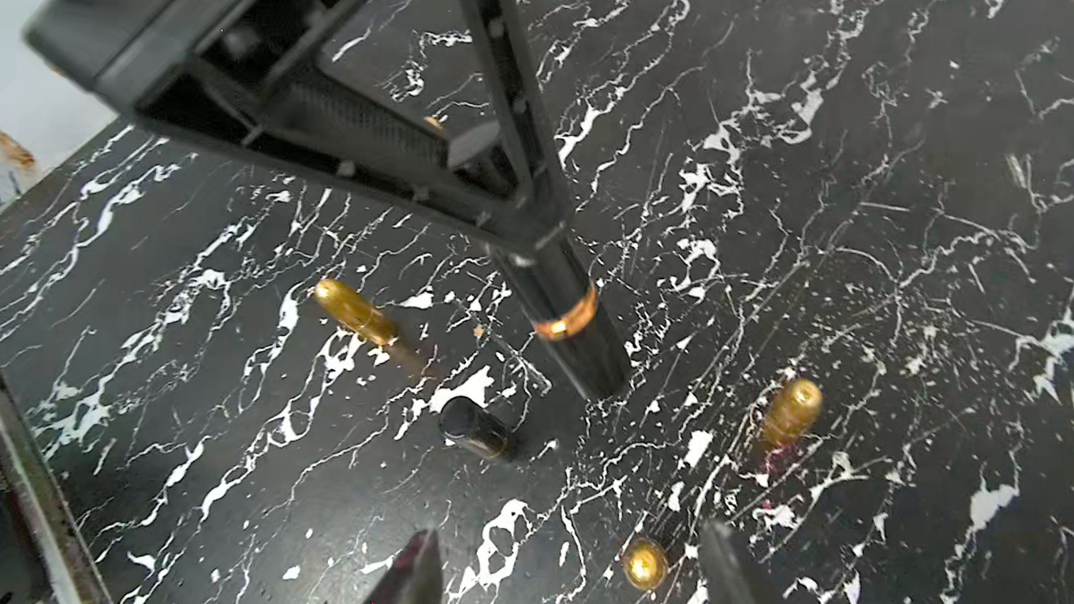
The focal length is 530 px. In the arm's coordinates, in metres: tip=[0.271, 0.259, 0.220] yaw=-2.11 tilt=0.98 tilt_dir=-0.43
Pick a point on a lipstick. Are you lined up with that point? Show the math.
Lipstick: at (575, 324)
Spot straight below the gripper: (633, 564)
Offset right in the image ~ -0.004 m
Offset up in the image ~ 0.050 m
Image right, in the arm's axes = (cos(yaw), sin(yaw)) = (cos(-2.11), sin(-2.11)) = (-0.513, -0.858)
Image up, in the arm's axes = (-sin(yaw), cos(yaw)) = (0.858, -0.513)
Move = offset right * image right + offset up * image up = -0.004 * (-0.513, -0.858) + 0.050 * (0.858, -0.513) = (0.045, -0.022) m
Target = tip + move = (0.271, 0.259) + (0.045, -0.022) = (0.316, 0.237) m
Distance to move = sqrt(0.045**2 + (-0.022)**2) = 0.050 m
Lined up (within 0.02 m)? 0.050 >= 0.02, so no
